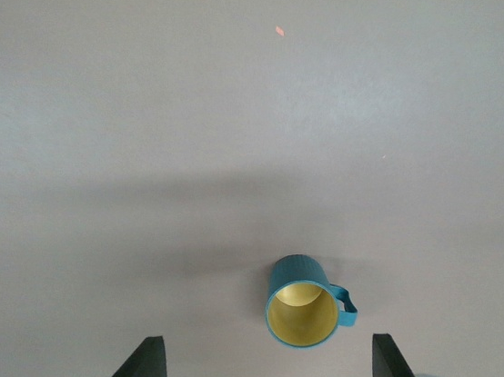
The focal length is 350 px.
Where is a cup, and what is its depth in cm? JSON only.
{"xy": [300, 312], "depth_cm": 45.7}
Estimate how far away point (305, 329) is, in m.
0.417
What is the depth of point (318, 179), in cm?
43.9
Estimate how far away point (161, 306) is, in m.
0.469
